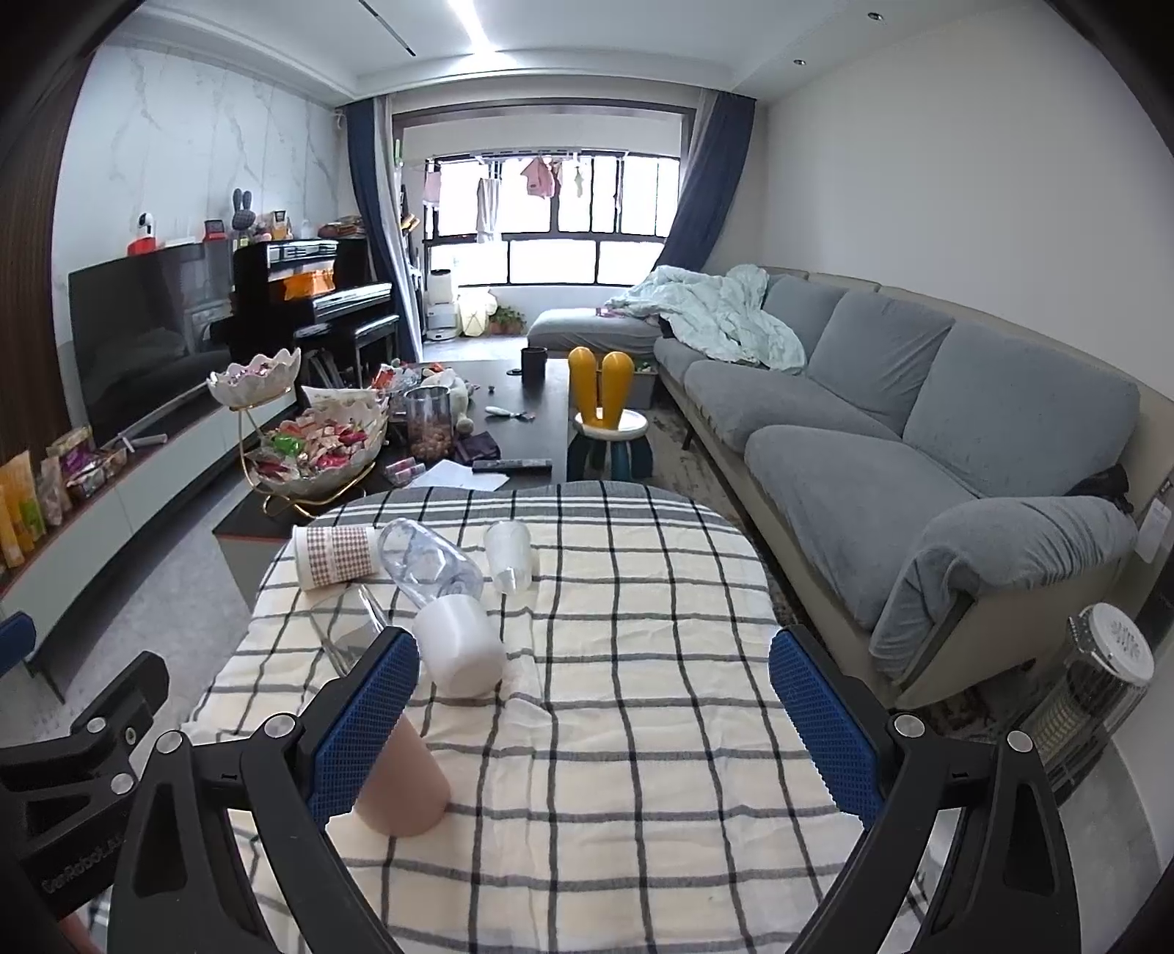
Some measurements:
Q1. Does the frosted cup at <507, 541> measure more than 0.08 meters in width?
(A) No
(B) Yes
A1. (A)

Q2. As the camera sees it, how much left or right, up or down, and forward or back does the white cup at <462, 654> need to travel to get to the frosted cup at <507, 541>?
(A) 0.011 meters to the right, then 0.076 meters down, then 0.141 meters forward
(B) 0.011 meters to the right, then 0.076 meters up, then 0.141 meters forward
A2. (B)

